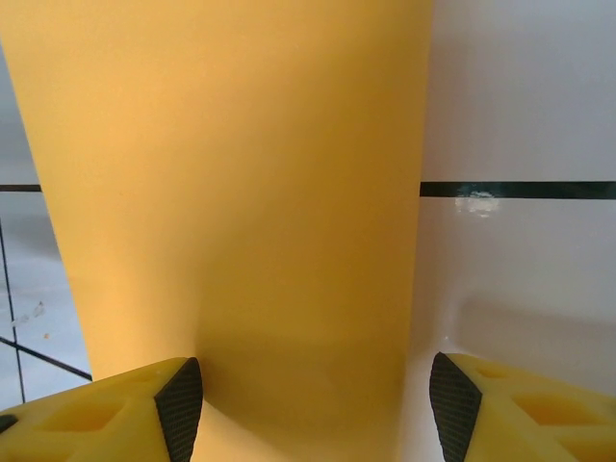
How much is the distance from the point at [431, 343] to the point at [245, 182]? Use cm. That's roughly 6.7 centimetres.
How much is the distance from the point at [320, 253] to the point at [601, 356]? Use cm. That's roughly 6.9 centimetres.
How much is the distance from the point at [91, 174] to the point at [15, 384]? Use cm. That's roughly 23.7 centimetres.
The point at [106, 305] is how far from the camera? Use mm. 108 millimetres from the camera.
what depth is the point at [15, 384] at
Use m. 0.250 metres from the camera.
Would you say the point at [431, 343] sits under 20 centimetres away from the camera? yes
